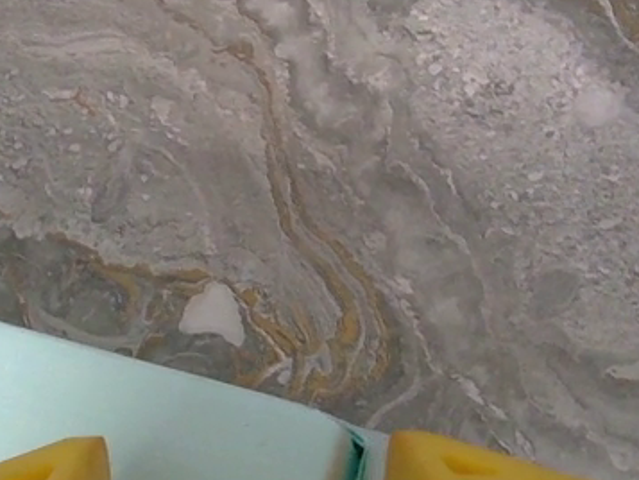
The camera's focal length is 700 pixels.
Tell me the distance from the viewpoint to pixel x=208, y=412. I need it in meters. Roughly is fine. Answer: Roughly 0.10m from the viewpoint.
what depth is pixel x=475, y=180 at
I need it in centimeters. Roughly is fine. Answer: It's roughly 21cm from the lens.
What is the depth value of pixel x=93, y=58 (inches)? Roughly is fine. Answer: It's roughly 10in from the lens.
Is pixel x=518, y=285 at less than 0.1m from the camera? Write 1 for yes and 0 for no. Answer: 0
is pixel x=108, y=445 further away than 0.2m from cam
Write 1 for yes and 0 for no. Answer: 0
